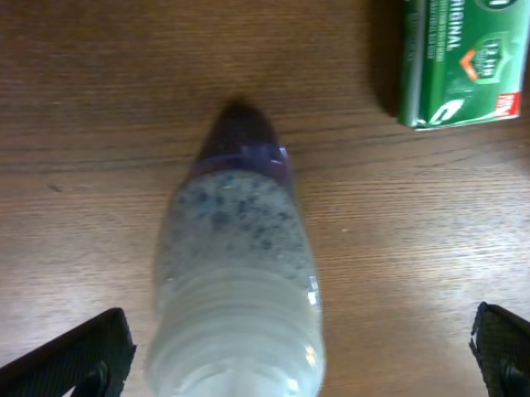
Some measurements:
1. Dragging the green soap pack to the left in the image: away from the centre or toward the centre?
[A] toward the centre
[B] away from the centre
[A]
2. If you scatter-plot the objects' pixel coordinates on matplotlib's default y-up axes without inverting them, which of the bottle at (235, 347) or the green soap pack is plotted higher?
[A] the green soap pack
[B] the bottle
[B]
3. Imagine showing someone this image flipped left-to-right; which object would they see farther right, the green soap pack or the bottle at (235, 347)?
[A] the bottle
[B] the green soap pack
[A]
4. Towing the bottle at (235, 347) and the green soap pack away from the lens together, is the bottle at (235, 347) the trailing one?
[A] yes
[B] no
[A]
